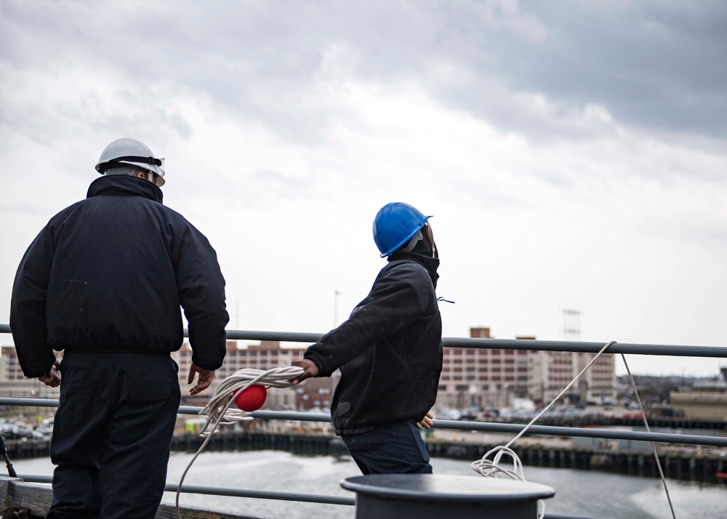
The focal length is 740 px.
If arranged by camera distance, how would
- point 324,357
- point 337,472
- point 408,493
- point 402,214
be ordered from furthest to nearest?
point 337,472 > point 402,214 > point 324,357 > point 408,493

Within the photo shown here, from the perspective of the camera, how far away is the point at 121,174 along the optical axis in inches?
100

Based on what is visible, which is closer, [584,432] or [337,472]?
[584,432]

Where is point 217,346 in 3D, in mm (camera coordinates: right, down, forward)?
(-483, 288, 2447)

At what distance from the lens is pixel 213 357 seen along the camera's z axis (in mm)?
2451

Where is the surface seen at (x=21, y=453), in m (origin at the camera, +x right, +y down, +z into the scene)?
(-36.68, 20.78, 79.19)

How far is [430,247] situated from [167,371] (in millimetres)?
970

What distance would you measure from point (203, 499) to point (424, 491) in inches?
2557

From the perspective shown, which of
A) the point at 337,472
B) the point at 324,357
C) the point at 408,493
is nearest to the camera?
the point at 408,493

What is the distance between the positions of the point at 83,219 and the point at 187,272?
0.38 meters

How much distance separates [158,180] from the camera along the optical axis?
106 inches

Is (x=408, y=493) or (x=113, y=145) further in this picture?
(x=113, y=145)

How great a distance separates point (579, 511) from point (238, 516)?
59264 millimetres

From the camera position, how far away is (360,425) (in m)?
2.37

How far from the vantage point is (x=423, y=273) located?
7.86 feet

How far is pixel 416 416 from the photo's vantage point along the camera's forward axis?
93.4 inches

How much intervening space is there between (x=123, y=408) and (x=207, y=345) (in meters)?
0.32

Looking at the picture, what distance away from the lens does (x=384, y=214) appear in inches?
100

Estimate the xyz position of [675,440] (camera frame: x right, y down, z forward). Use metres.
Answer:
(1.17, 0.68, 2.78)

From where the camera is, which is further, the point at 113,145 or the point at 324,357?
the point at 113,145

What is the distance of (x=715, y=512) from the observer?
57719 mm

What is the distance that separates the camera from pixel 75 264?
236 centimetres

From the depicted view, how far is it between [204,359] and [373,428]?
1.98ft
